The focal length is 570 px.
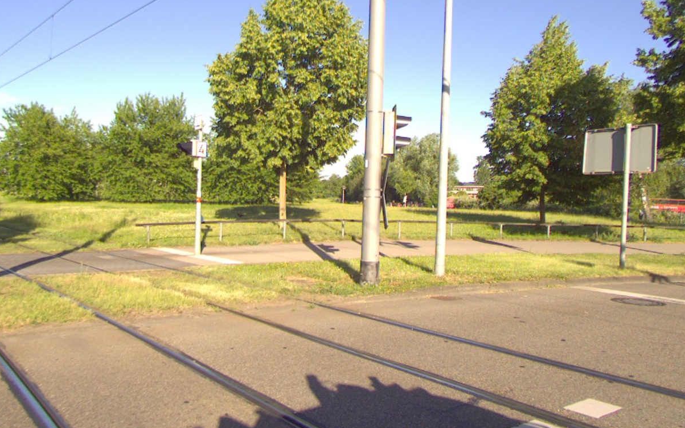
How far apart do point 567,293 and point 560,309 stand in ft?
5.93

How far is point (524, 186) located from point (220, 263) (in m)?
20.2

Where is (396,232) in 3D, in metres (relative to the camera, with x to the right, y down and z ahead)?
(1.91, 0.64, 21.22)

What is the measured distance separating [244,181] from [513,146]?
81.4 feet

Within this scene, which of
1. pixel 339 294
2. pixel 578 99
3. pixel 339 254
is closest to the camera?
pixel 339 294

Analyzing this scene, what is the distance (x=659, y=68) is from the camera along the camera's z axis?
19063 millimetres

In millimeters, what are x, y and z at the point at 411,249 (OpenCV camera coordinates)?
(2005, 993, 17332)

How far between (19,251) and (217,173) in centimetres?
3372

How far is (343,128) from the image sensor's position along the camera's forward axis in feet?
66.9

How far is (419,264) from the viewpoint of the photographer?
1289cm

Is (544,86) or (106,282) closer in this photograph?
(106,282)

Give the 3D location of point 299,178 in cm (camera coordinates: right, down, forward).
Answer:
(-374, -292, 4763)

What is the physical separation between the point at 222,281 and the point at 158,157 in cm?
3882

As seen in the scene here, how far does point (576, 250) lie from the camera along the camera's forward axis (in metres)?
18.9

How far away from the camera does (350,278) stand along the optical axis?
11.0 meters

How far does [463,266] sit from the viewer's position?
1269 cm

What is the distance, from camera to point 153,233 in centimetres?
1835

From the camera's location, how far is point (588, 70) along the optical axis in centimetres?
2473

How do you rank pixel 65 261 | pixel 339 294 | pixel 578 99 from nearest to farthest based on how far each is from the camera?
1. pixel 339 294
2. pixel 65 261
3. pixel 578 99

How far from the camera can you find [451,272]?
465 inches

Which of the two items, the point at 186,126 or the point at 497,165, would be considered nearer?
the point at 497,165

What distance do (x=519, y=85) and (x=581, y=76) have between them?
2.92 m
